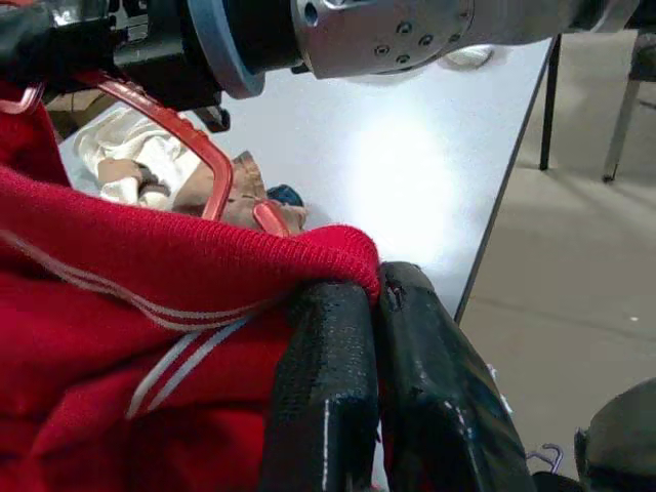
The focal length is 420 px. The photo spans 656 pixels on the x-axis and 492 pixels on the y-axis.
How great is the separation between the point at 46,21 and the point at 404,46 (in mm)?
129

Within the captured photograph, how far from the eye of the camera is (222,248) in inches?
3.02

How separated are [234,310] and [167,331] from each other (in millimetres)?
27

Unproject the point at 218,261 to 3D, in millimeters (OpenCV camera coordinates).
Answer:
(-21, 3, 78)

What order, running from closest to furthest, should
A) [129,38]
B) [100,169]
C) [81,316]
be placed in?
[81,316] → [129,38] → [100,169]

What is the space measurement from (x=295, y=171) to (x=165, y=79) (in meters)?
0.254

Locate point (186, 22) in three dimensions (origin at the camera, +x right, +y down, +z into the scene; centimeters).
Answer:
(-4.8, -7.5, 13.9)

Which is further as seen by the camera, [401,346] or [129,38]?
[129,38]

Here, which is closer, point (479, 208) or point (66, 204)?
point (66, 204)

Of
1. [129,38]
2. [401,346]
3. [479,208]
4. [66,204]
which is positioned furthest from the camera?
[479,208]

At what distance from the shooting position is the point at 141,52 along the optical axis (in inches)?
5.58

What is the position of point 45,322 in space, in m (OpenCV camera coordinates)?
(-0.078, 0.021, 0.114)

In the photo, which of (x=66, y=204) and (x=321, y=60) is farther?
(x=321, y=60)

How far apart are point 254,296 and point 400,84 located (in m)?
0.425

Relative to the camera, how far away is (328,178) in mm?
379

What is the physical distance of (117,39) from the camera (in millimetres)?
147

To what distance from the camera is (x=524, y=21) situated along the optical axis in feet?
0.510

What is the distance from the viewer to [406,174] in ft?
1.154

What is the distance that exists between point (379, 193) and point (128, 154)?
0.292 m

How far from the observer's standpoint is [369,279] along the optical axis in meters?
0.078

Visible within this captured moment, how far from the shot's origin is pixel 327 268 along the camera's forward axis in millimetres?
76

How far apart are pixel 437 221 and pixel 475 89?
0.178 meters

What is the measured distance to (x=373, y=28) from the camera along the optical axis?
0.144 m
